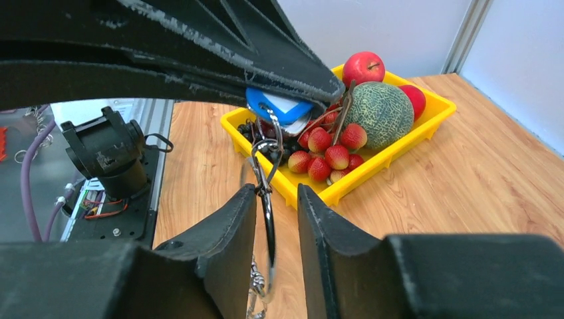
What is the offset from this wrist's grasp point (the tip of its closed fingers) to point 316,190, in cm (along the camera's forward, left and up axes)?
(30.9, -6.5, -3.4)

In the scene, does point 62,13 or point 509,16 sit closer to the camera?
point 62,13

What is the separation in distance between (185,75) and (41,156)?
587 millimetres

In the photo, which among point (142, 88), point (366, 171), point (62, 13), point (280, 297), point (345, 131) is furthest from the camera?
point (345, 131)

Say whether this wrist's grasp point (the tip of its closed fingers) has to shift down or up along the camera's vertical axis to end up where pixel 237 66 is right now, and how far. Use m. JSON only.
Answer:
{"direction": "up", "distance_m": 0.048}

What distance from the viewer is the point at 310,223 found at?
0.093m

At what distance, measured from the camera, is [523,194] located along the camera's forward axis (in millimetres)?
452

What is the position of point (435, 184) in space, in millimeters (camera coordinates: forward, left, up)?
(469, -259, -44)

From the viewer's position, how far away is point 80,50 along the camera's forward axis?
0.085 meters

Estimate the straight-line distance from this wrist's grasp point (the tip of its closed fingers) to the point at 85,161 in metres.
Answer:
0.304

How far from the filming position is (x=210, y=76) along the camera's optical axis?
9.7 cm

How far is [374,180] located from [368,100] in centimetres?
13.2

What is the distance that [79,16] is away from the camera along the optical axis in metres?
0.074

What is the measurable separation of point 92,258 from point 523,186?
0.604m

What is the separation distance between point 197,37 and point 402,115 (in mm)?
421

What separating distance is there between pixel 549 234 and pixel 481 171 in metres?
0.127

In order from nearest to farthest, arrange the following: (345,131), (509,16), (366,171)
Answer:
(366,171) < (345,131) < (509,16)

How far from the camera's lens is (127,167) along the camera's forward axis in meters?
0.410

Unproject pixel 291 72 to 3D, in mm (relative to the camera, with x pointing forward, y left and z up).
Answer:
(102, -4, 30)

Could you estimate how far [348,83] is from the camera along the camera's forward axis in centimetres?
53.7

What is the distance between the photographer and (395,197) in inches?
17.83

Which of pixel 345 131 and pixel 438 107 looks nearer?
pixel 345 131

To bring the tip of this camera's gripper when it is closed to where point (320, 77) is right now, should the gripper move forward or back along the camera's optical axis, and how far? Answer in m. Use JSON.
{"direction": "back", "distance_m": 0.041}

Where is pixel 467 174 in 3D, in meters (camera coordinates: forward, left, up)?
(0.484, -0.321, -0.028)

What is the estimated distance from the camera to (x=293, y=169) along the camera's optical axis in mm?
470

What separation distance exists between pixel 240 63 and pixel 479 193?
50.3cm

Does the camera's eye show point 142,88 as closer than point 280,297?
Yes
